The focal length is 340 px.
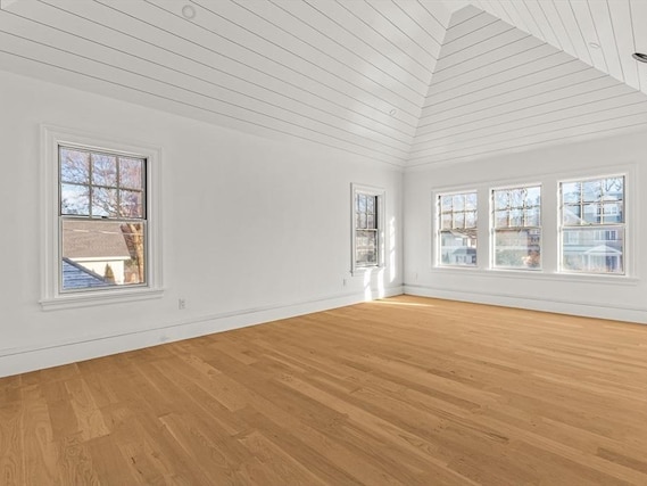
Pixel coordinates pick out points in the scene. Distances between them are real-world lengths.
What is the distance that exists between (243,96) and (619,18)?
335cm

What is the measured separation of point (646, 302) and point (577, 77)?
3056mm

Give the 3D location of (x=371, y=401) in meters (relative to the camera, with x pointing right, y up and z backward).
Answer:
(0.33, -1.09, -2.36)

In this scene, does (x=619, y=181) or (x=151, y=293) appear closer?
(x=151, y=293)

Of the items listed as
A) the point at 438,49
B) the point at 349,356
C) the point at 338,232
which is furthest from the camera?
the point at 338,232

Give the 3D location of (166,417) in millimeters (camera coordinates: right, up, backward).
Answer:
(-994, -1104, -2179)

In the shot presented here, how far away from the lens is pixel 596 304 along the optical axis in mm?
4838

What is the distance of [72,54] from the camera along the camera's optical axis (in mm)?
2923

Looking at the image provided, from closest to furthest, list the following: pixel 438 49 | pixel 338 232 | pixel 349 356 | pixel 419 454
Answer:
pixel 419 454
pixel 349 356
pixel 438 49
pixel 338 232

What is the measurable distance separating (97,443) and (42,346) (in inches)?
67.5

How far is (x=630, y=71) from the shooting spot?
3111 millimetres

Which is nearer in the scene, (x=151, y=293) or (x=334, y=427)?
(x=334, y=427)

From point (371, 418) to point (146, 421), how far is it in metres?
1.40

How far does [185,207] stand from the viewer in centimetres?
399

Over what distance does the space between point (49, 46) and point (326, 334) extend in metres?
3.77

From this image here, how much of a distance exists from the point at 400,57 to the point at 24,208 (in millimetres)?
4252

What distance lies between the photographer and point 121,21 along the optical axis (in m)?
2.80

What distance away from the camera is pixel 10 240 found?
2.94 meters

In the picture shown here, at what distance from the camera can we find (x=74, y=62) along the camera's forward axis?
2.99 m

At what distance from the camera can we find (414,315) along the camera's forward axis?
5027 millimetres

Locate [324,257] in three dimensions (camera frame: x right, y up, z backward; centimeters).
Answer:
(2, -24, -558)

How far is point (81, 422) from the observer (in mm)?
2130
